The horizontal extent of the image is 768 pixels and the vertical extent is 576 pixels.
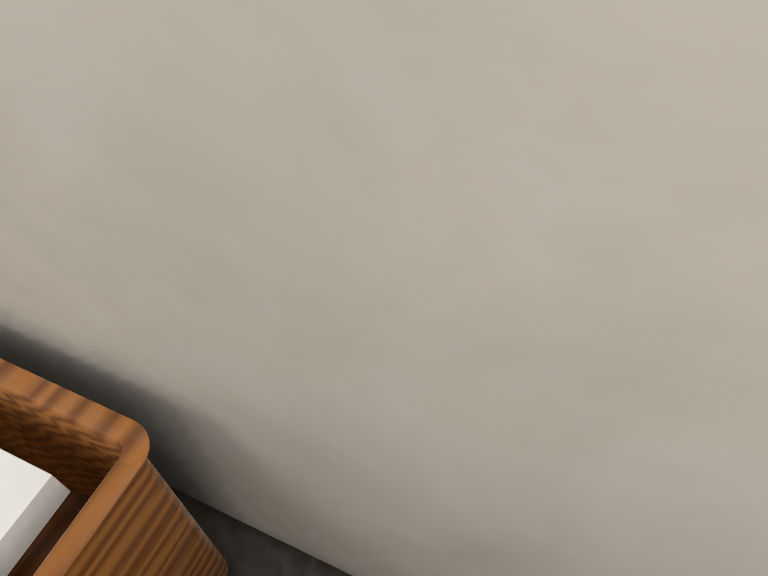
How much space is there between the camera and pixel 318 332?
60.4 cm

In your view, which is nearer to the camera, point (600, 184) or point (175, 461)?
point (600, 184)

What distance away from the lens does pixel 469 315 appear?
0.479 metres

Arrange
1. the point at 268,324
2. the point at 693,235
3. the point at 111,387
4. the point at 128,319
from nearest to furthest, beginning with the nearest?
1. the point at 693,235
2. the point at 268,324
3. the point at 128,319
4. the point at 111,387

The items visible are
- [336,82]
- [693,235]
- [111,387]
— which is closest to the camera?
[693,235]

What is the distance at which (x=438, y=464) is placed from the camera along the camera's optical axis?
726 millimetres

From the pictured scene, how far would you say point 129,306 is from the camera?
2.490 ft

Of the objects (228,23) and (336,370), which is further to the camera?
(336,370)

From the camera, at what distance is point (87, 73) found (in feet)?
1.483

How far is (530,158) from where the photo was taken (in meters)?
0.345

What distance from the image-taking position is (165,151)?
484mm

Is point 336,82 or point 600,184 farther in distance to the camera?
point 336,82

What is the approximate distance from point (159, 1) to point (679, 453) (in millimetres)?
508

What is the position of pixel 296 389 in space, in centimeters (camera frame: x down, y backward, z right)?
(12.2, -73.5, -10.6)

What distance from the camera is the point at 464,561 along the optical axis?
3.202 feet

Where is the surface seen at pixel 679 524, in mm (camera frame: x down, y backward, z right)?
(229, -591, 286)

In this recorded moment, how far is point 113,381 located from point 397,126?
2.826 feet

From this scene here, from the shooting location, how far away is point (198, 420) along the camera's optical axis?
100.5 centimetres

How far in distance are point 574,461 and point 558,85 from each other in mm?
398

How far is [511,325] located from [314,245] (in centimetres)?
16.9

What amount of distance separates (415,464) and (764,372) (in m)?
0.449

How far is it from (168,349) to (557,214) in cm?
60.9

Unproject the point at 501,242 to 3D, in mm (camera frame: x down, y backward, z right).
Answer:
(-30, -404, 78)
